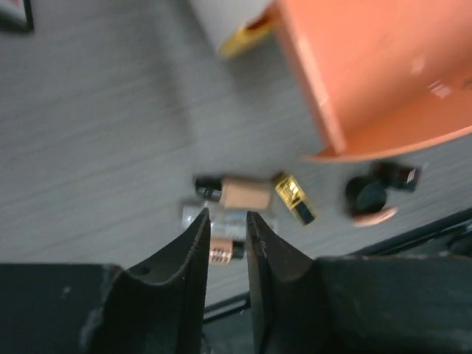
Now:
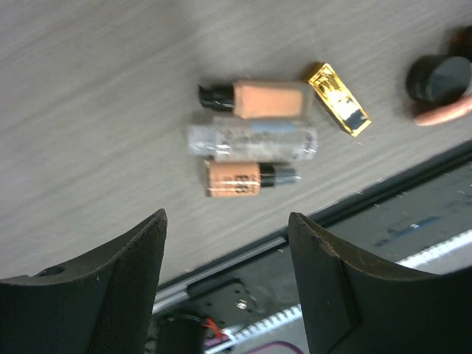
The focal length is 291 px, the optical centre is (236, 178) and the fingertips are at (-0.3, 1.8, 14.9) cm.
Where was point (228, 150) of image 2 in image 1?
[211, 229]
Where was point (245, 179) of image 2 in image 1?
[220, 251]
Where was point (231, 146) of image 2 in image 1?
[214, 226]
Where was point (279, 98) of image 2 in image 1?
[252, 196]
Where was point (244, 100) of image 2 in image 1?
[227, 194]
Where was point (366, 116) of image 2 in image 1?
[315, 212]
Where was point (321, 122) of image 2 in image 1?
[282, 215]
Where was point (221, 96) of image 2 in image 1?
[212, 188]
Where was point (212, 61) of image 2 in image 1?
[207, 163]
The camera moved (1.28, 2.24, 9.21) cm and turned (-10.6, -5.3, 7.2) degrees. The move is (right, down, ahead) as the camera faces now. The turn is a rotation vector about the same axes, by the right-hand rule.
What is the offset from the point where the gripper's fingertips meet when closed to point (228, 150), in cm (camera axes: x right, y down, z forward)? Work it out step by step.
In image 1: (211, 229)
Lens distortion: small
Without the rotation = (211, 229) rotated by (10.6, 5.3, -7.2) degrees = (241, 176)
Parallax in y = 176 - 150 = 26 px
Pixels from centre = 176 - 178 = -2 px
Depth = (focal length × move down - pixels from centre × move ahead) / parallax = (291 × 2.24 - (-2) × 9.21) / 26 = (651.84 - (-18.42)) / 26 = 670.26 / 26 = 25.8 cm
Right of the camera = (x - centre x) × depth / focal length = (228 - 236) × 25.8 / 291 = -0.7 cm
Down from the camera = (y - centre y) × depth / focal length = (150 - 178) × 25.8 / 291 = -2.5 cm
From the fingertips = (right, down, depth) - fingertips = (-0.7, -2.5, 25.8) - (-0.3, 1.8, 14.9) = (-0.4, -4.3, 10.9) cm
If I closed now, would that point be between the fingertips? no
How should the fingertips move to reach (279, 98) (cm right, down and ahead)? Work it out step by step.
In image 1: (252, 196)
Lens distortion: small
Without the rotation = (252, 196) rotated by (10.6, 5.3, -7.2) degrees = (278, 138)
Parallax in y = 138 - 98 = 40 px
Pixels from centre = 138 - 178 = -40 px
Depth = (focal length × move down - pixels from centre × move ahead) / parallax = (291 × 2.24 - (-40) × 9.21) / 40 = (651.84 - (-368.4)) / 40 = 1020.24 / 40 = 25.5 cm
Right of the camera = (x - centre x) × depth / focal length = (279 - 236) × 25.5 / 291 = 3.8 cm
Down from the camera = (y - centre y) × depth / focal length = (98 - 178) × 25.5 / 291 = -7.0 cm
From the fingertips = (right, down, depth) - fingertips = (3.8, -7.0, 25.5) - (-0.3, 1.8, 14.9) = (4.1, -8.8, 10.6) cm
If I closed now, would that point be between the fingertips? no
